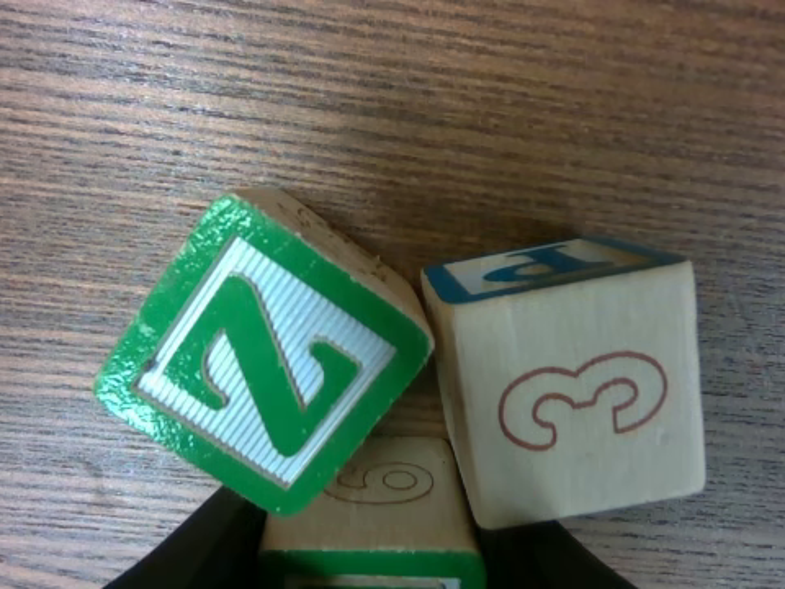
Quick sanity check: is the green-faced cube seen at x=381, y=534 closer than 5 cm to the end effector tips? Answer yes or no.
Yes.

